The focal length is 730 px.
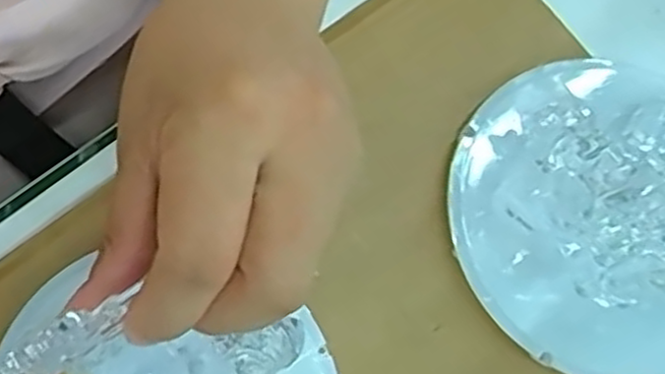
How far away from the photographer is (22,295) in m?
0.28

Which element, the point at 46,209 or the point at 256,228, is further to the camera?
the point at 46,209

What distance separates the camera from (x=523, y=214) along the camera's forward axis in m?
0.30

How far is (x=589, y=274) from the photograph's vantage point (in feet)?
0.99

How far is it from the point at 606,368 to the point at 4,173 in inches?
10.77

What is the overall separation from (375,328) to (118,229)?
0.13 m

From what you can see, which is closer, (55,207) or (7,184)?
(55,207)

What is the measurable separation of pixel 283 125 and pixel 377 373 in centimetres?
15.2

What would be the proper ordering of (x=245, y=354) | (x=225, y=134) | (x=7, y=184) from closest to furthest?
1. (x=225, y=134)
2. (x=245, y=354)
3. (x=7, y=184)

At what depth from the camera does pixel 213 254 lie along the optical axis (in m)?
0.17

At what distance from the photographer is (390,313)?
302mm

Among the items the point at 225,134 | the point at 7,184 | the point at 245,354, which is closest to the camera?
the point at 225,134

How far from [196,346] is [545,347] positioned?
134mm

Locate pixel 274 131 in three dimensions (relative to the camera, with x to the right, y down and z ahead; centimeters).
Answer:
(-1.5, -1.4, 17.8)

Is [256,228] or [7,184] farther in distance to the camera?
[7,184]

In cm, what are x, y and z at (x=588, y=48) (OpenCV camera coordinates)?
(11.0, -6.1, 33.7)

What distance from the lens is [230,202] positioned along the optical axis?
174 millimetres

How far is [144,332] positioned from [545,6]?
0.24m

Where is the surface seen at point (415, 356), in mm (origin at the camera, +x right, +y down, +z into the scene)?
(31, 66, 301)

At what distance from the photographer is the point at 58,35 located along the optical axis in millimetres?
235

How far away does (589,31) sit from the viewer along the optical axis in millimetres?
338

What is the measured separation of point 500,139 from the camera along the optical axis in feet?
1.08
